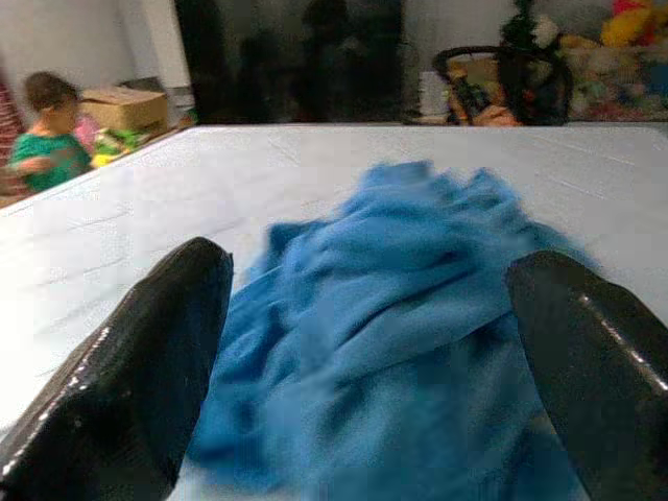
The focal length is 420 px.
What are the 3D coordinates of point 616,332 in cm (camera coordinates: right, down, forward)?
(4.4, 1.3, 6.5)

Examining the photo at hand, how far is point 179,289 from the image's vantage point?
69 mm

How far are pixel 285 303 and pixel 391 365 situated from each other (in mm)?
83

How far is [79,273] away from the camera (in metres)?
0.331

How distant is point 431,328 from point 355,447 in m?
0.045

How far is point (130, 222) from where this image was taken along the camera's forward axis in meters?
0.416

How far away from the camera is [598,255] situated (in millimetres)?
325

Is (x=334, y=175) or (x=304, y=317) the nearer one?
(x=304, y=317)

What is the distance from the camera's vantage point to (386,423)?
0.133m

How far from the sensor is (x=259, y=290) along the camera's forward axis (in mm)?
249

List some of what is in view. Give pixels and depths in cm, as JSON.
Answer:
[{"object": "blue cloth", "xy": [397, 314], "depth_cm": 14.5}]

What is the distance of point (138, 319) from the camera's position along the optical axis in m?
0.067

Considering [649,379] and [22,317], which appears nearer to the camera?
[649,379]

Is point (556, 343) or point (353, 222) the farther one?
point (353, 222)

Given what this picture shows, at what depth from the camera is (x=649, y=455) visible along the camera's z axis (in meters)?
0.062

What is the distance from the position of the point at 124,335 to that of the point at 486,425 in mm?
116

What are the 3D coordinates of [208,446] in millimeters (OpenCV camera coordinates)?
(-52, 84, 177)
